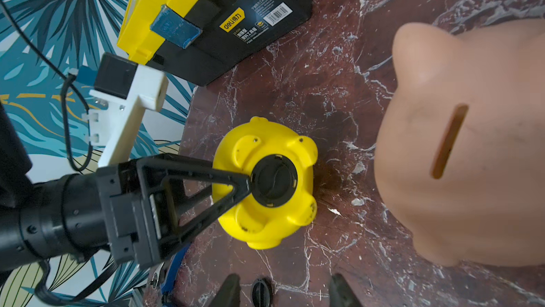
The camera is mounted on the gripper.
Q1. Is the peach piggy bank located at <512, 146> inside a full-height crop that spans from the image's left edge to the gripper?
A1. no

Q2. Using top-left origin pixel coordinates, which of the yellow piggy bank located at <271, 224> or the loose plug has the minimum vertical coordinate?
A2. the yellow piggy bank

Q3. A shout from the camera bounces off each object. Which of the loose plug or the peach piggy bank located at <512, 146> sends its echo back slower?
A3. the loose plug

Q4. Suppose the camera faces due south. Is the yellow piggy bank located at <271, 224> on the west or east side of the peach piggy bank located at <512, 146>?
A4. east

